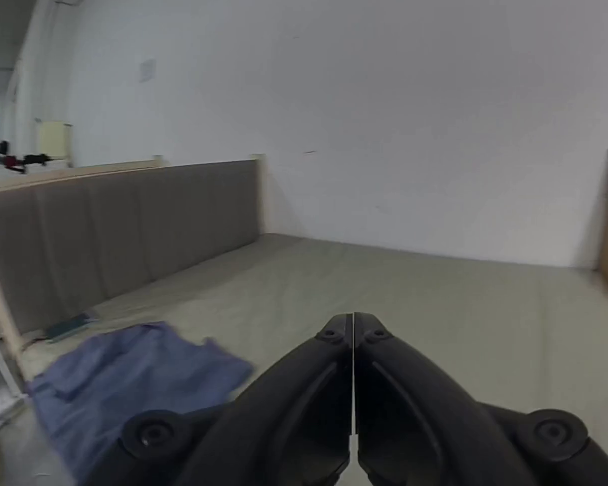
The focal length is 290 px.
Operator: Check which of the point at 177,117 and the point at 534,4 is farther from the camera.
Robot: The point at 177,117.
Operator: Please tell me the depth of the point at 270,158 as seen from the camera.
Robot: Approx. 1310 millimetres.
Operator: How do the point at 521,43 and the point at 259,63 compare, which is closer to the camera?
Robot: The point at 521,43.
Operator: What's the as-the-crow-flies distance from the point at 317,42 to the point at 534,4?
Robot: Approx. 944 millimetres.
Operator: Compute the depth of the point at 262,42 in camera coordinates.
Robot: Approx. 1155 millimetres.
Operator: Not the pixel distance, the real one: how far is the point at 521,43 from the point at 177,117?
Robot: Approx. 1837 millimetres.
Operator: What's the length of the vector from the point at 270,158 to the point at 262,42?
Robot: Approx. 592 millimetres.
